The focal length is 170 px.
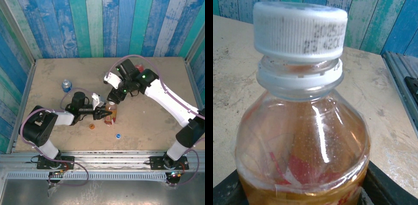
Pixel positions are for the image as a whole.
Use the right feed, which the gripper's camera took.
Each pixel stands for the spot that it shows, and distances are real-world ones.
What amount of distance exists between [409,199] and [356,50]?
58.8cm

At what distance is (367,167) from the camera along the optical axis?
0.072m

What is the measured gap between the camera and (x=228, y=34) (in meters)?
0.484

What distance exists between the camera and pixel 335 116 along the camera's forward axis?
0.224ft

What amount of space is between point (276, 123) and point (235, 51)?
416 mm

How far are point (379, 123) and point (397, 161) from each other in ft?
0.249

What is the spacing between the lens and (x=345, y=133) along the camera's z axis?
68 mm

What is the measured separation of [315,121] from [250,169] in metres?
0.029

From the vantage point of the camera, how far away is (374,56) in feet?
1.911

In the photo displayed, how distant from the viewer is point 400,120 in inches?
13.27

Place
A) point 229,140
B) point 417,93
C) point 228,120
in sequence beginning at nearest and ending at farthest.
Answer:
point 229,140 < point 228,120 < point 417,93

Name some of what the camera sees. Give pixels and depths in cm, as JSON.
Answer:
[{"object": "amber tea bottle", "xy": [305, 141], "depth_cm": 6.1}]

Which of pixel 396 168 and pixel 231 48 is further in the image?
pixel 231 48

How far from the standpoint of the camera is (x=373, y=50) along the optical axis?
2.167 feet

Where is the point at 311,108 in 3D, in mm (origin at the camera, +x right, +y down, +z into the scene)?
(-2, 2, 62)

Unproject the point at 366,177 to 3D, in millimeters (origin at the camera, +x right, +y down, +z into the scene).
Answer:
(21, 31, 71)

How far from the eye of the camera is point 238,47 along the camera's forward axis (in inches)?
17.08

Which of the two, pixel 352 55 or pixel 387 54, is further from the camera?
pixel 387 54
